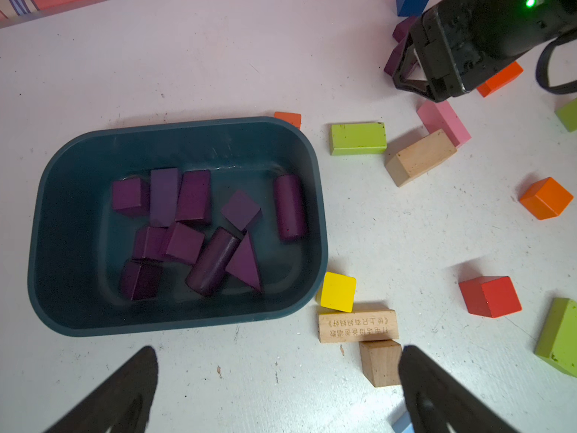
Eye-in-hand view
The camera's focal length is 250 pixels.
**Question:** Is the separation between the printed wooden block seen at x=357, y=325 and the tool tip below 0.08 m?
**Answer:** No

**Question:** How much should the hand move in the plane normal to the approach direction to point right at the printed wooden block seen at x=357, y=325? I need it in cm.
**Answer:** 7.5 cm to the right, 10.3 cm down

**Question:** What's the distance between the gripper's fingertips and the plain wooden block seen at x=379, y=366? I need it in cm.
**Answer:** Approximately 16.4 cm

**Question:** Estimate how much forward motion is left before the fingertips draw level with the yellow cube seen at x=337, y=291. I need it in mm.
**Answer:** Approximately 114 mm

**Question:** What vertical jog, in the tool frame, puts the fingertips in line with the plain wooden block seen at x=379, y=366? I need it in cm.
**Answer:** 11.5 cm down

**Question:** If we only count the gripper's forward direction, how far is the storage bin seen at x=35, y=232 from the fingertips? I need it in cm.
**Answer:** Approximately 11.7 cm

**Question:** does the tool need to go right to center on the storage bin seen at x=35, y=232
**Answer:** No

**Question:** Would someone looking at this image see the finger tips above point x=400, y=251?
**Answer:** No

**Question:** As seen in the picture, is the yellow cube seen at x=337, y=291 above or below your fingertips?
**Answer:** Above

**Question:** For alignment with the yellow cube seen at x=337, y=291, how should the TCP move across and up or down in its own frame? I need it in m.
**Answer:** 0.054 m to the right, 0.071 m down

